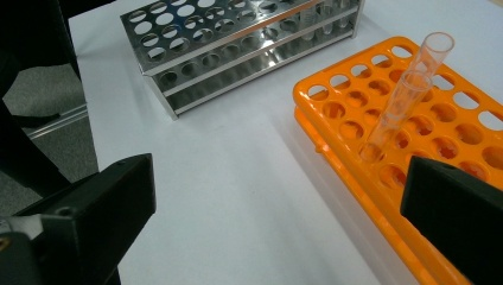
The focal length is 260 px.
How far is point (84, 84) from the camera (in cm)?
33.5
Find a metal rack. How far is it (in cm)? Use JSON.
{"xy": [208, 44], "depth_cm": 23.4}
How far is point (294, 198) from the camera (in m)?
0.23
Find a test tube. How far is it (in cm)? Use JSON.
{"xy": [414, 82], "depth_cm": 13.9}
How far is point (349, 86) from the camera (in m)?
0.22
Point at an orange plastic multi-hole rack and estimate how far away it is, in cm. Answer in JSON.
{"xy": [451, 132], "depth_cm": 18.6}
